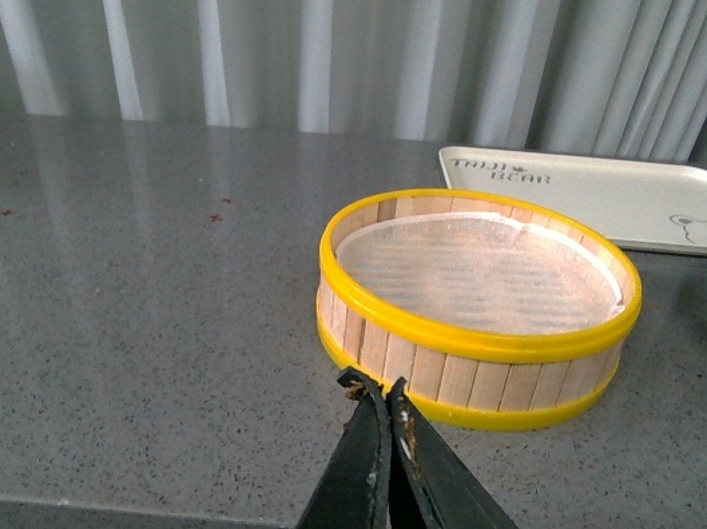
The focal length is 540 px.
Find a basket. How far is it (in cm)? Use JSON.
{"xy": [477, 376], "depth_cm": 29.7}
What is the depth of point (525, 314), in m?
0.371
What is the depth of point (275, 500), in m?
0.269
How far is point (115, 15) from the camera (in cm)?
73.3
